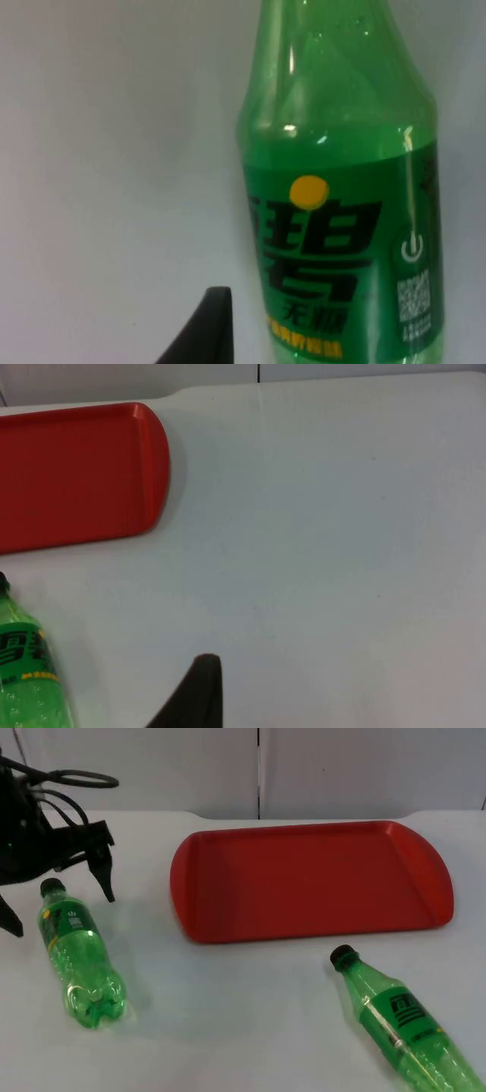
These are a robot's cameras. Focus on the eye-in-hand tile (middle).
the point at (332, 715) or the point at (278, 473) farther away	the point at (278, 473)
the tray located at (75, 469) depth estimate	60.1 cm
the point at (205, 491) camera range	57.5 cm
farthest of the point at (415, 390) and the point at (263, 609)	the point at (415, 390)
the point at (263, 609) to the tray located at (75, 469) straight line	32.1 cm
